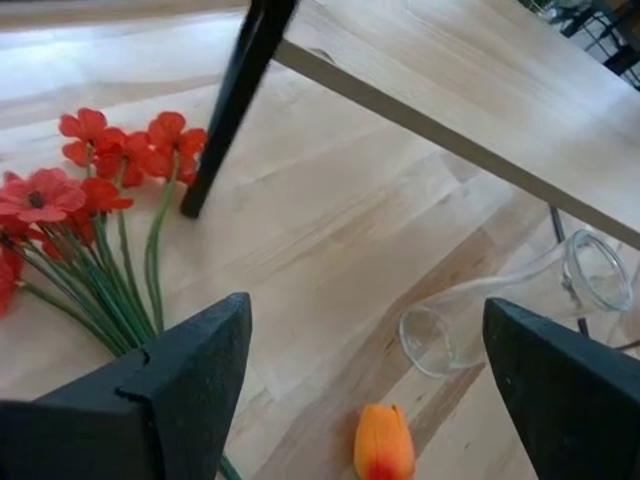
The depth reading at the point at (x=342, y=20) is 19.9 cm.
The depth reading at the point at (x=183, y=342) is 7.7 cm.
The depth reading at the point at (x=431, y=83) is 21.3 cm.
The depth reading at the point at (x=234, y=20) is 39.7 cm.
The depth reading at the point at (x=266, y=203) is 32.2 cm.
